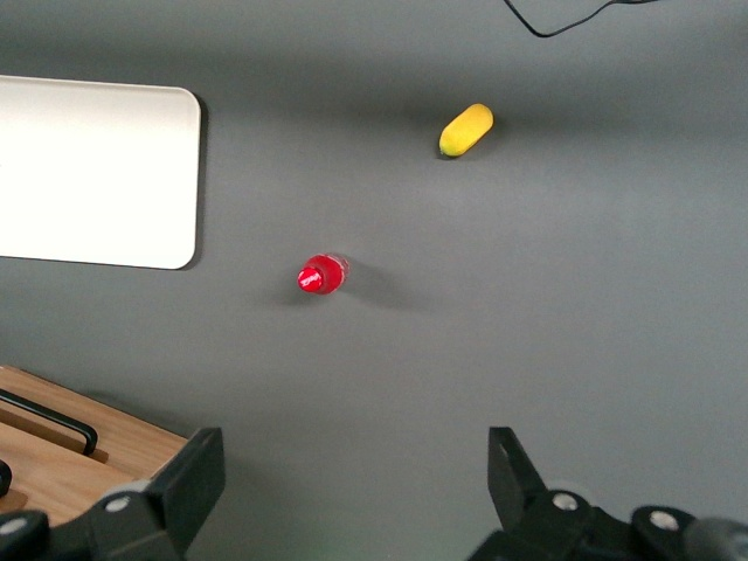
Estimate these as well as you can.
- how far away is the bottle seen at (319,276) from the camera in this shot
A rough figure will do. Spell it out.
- Fifty centimetres.
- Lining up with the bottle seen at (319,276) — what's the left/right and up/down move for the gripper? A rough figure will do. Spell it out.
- Left by six centimetres / up by one centimetre.
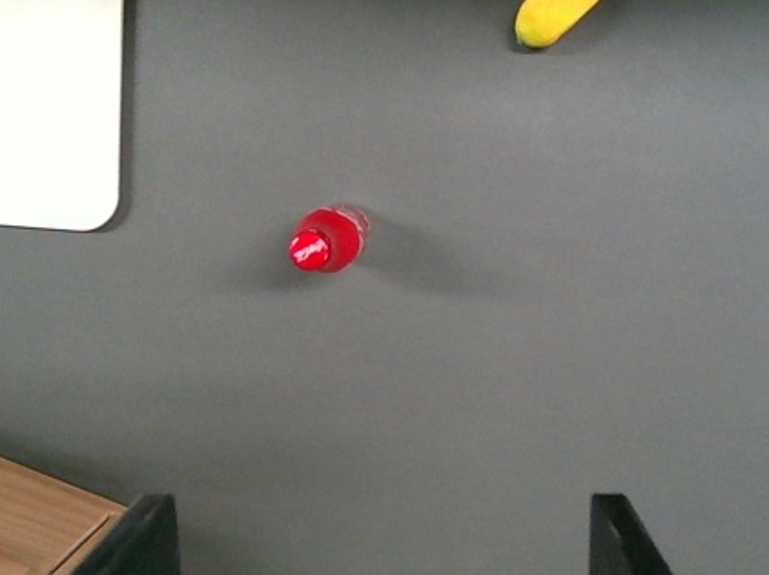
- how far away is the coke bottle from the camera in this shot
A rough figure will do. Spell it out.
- Forty-eight centimetres.
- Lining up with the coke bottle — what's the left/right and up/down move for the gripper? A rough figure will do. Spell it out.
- Left by six centimetres / up by three centimetres.
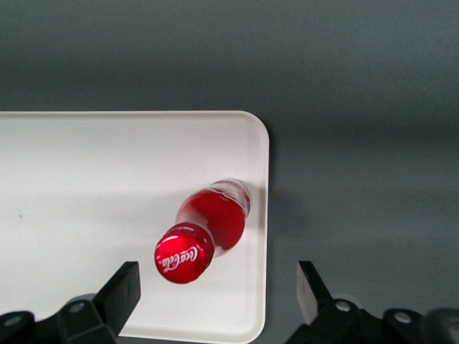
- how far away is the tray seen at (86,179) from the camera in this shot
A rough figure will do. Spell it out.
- Thirty-three centimetres.
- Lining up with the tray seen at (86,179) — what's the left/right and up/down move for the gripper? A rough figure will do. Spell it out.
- Left by seventeen centimetres / up by two centimetres.
